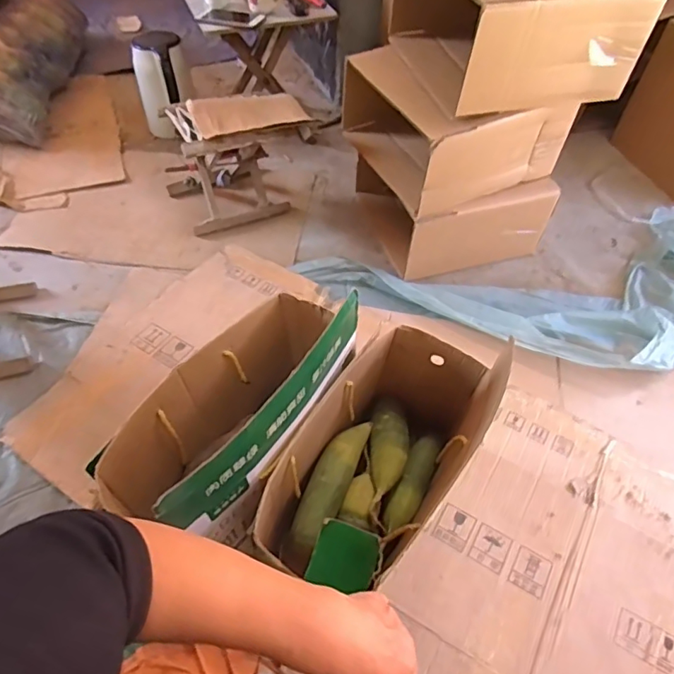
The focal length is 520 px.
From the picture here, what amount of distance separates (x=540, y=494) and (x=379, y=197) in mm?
867

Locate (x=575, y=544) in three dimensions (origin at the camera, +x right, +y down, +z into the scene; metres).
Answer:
(0.384, 0.334, 0.827)

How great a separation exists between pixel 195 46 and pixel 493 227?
1.601 metres

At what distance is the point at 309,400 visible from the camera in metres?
0.659

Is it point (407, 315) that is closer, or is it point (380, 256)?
point (407, 315)

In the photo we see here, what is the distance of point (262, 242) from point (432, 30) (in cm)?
61.1

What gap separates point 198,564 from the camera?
32.6 cm

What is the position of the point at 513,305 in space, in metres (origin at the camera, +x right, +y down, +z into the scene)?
(0.383, -0.068, 1.117)

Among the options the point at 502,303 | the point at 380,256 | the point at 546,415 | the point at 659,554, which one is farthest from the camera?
the point at 380,256

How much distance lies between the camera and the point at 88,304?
115.1cm

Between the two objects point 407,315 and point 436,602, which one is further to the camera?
point 407,315

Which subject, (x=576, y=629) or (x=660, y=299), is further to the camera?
(x=660, y=299)

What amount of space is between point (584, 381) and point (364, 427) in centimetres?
51.5

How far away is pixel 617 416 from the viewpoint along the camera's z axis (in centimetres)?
99.6

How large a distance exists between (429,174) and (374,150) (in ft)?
1.024

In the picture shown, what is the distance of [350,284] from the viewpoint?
3.828 ft

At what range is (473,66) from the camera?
2.773ft

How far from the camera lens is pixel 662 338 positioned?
1030 mm

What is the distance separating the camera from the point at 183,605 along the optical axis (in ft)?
1.024

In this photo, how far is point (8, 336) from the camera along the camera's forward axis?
41.75 inches

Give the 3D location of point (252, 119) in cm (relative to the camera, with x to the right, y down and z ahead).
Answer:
(-19.6, -50.5, 120.9)

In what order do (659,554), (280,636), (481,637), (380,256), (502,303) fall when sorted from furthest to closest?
(380,256) → (502,303) → (659,554) → (481,637) → (280,636)

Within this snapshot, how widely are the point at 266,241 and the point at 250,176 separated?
0.208 m
